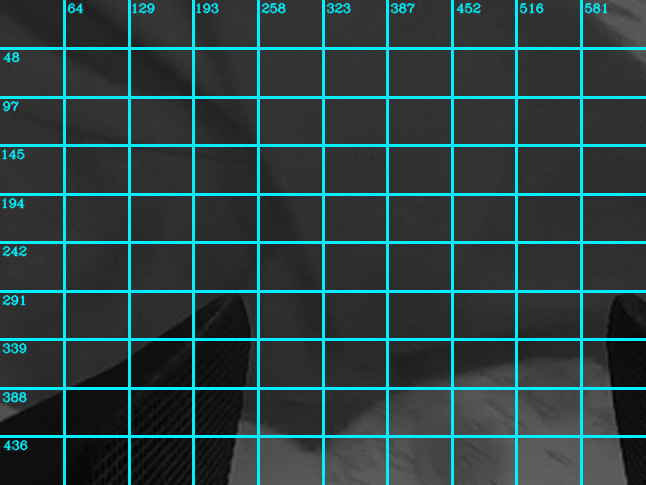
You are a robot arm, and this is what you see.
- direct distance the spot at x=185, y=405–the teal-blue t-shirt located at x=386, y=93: 15.4 centimeters.
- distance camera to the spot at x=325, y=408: 28.5 centimeters.
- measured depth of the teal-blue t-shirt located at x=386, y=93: 25.4 centimeters.
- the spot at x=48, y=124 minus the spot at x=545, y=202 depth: 3.9 centimeters.
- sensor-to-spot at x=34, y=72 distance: 27.7 centimeters.
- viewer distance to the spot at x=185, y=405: 11.6 centimeters.
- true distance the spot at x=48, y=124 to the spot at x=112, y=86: 2.3 centimeters.
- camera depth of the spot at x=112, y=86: 27.5 centimeters.
